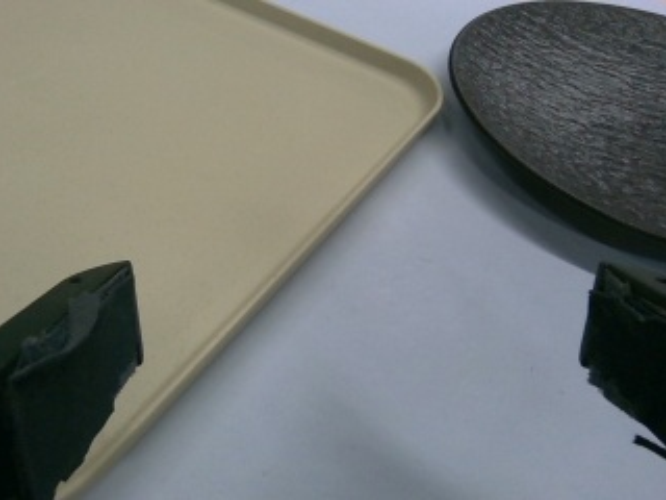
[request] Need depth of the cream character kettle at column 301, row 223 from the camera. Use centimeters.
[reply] I can't answer that: there isn't a cream character kettle in the photo.
[request] Where in the image can you see a plate?
[reply] column 629, row 115
